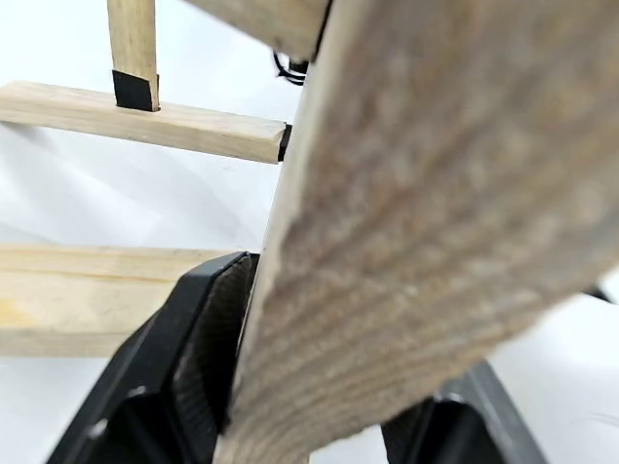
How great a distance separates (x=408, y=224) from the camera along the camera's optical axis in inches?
1.75

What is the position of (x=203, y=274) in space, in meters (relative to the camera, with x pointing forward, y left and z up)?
(0.070, 0.026, -0.010)

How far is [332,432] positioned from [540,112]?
0.067m

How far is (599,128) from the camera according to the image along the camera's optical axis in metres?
0.039

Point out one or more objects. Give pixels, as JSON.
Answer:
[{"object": "crossbar", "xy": [143, 120]}]

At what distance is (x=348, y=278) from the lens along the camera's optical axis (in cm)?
4.8

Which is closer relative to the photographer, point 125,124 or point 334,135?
point 334,135

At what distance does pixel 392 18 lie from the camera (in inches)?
1.49

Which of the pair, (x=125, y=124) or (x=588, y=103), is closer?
(x=588, y=103)

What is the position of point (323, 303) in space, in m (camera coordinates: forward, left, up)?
(0.050, -0.002, -0.012)

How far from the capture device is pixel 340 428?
6.0 cm

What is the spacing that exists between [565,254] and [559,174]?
12 millimetres

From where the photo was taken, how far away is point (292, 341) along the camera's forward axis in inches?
2.11

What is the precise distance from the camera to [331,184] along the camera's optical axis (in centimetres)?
4.5

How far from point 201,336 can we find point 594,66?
7.6 centimetres

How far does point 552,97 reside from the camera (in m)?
0.040

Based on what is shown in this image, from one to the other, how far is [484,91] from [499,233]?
0.064 ft
